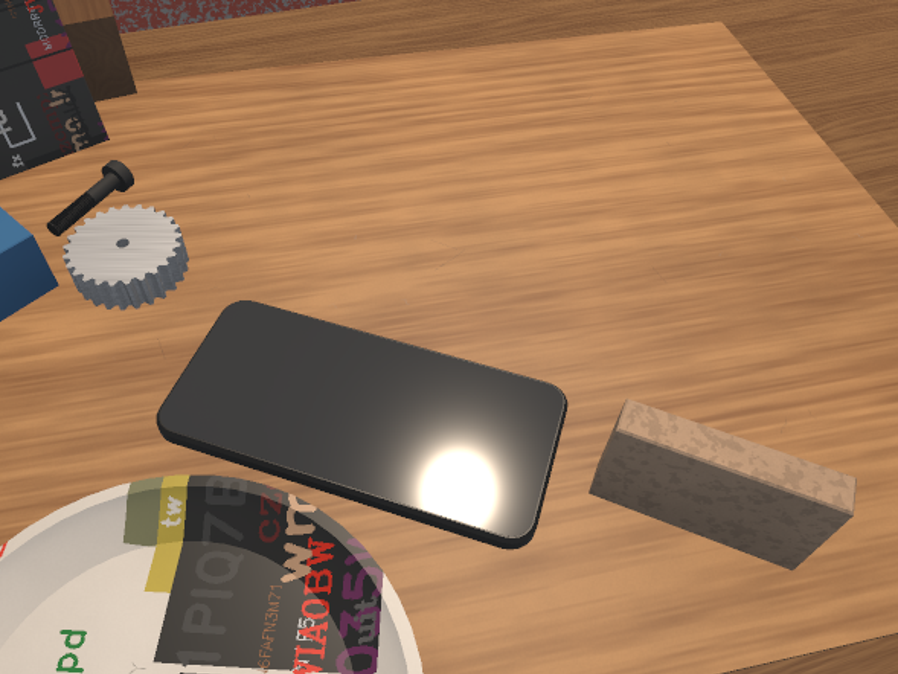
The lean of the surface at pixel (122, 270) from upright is 90°.
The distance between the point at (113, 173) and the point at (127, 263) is 2.7 in.
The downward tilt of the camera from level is 51°.
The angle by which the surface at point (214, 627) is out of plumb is 90°.
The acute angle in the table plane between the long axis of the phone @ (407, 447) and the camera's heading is 77°.
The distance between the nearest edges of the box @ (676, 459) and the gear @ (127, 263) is 7.8 in.
